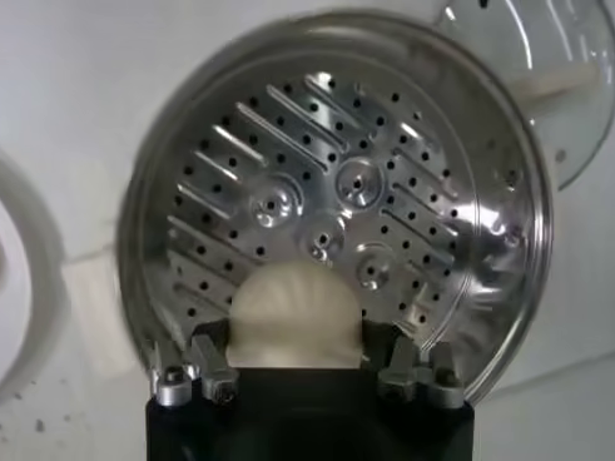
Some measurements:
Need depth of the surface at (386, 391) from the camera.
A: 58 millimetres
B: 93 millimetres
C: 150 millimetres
C

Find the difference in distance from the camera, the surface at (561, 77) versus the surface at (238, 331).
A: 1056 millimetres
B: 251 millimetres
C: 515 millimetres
B

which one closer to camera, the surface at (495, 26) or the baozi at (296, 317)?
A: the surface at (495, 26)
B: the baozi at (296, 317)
B

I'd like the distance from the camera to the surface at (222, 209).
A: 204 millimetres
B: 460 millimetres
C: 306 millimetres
C

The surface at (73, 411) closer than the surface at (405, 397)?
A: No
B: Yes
A

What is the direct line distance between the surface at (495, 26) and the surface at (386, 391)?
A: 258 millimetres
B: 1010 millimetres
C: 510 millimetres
C

